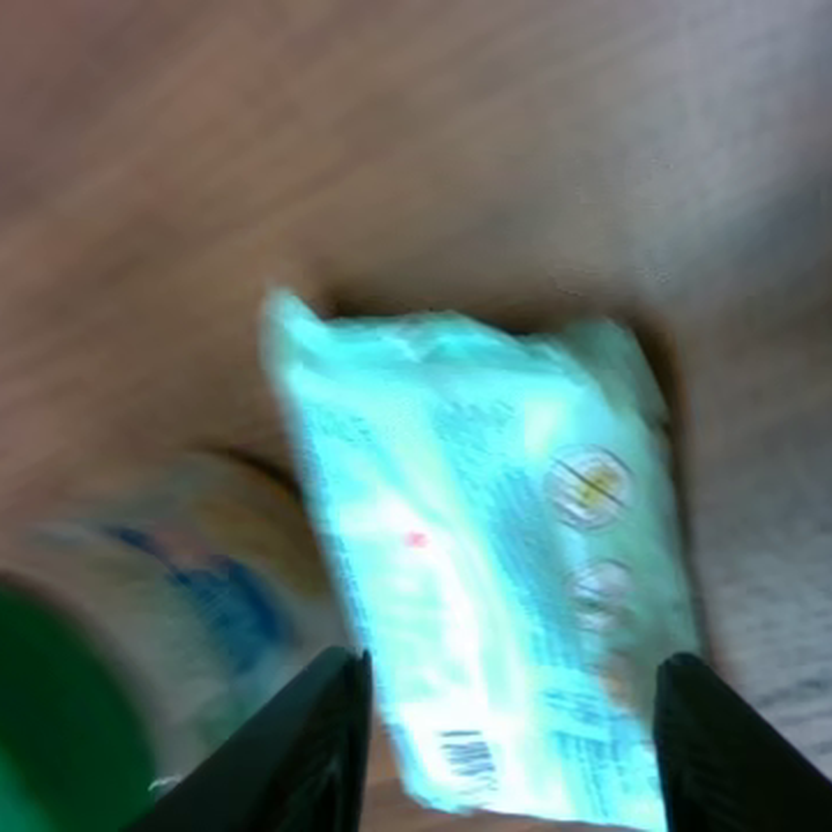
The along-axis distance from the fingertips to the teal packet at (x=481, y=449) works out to 4 cm.
